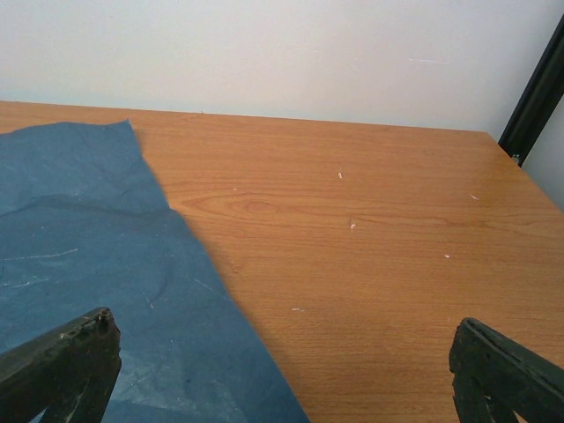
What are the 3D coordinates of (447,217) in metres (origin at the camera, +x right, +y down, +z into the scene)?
(0.149, 0.007, 0.308)

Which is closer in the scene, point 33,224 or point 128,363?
point 128,363

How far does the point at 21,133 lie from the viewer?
344mm

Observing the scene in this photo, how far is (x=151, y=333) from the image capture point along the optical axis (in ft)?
0.662

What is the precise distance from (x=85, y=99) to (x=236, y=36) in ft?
0.742

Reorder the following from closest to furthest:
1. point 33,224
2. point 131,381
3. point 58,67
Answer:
point 131,381 → point 33,224 → point 58,67

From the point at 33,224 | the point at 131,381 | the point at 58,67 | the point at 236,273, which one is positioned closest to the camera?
the point at 131,381

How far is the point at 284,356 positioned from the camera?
0.652 feet

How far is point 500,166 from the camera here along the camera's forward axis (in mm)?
387

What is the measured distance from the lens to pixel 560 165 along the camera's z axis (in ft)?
1.315

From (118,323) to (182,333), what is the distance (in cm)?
4.0

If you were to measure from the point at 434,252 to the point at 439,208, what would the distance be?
0.063 m

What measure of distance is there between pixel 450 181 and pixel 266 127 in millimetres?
219

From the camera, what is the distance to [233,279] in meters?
0.240

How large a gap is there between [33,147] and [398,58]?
409 mm

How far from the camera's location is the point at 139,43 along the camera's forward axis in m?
0.413

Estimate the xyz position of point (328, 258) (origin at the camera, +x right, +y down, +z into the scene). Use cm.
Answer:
(3.5, 3.7, 26.1)

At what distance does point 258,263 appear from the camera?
25.3 cm

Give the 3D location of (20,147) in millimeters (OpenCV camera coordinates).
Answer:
(-255, -61, 333)

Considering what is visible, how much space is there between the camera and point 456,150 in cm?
40.9

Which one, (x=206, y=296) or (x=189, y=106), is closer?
(x=206, y=296)

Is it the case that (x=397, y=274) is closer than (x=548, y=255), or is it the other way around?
(x=397, y=274)

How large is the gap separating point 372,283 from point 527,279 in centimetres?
12.0
